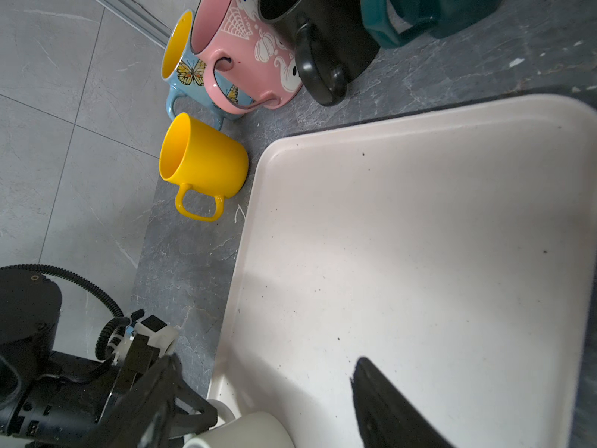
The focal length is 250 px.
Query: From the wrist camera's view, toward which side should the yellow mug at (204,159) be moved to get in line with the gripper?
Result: right
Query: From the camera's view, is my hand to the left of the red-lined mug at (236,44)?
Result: no
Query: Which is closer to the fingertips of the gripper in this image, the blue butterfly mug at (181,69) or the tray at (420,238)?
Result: the tray
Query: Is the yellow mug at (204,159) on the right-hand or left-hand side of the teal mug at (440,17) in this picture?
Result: left
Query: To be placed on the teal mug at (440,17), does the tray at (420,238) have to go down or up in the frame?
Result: up
